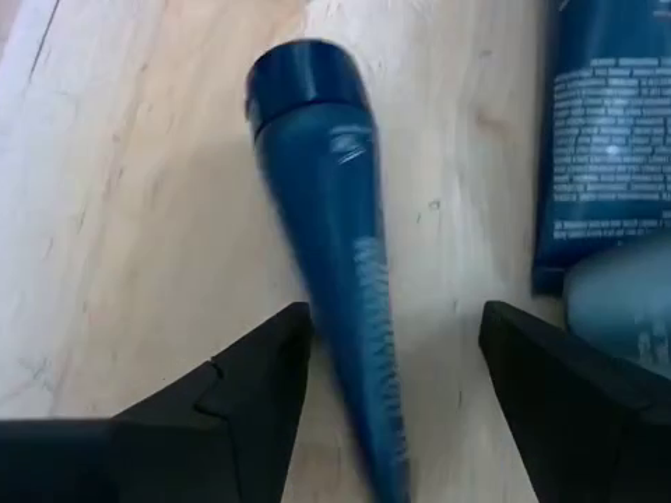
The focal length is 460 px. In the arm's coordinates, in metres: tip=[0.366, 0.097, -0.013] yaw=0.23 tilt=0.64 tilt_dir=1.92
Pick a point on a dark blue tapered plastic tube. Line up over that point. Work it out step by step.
Dark blue tapered plastic tube: pixel (338, 266)
Where the gripper would land: (406, 326)
Offset right in the picture ≈ -0.012 m
Offset up in the picture ≈ 0.008 m
Picture right, in the arm's axes = (cos(yaw), sin(yaw)) = (cos(0.23), sin(0.23)) = (0.974, 0.228)
Picture up, in the arm's axes = (-sin(yaw), cos(yaw)) = (-0.228, 0.974)
Move = offset right * picture right + offset up * picture up = -0.012 * (0.974, 0.228) + 0.008 * (-0.228, 0.974) = (-0.014, 0.005) m
Goal = tip + move = (0.366, 0.097) + (-0.014, 0.005) = (0.352, 0.102) m
Distance to move = sqrt((-0.014)^2 + 0.005^2) = 0.015 m
Lined up to begin with (within 0.02 m)? 0.015 < 0.02, so yes
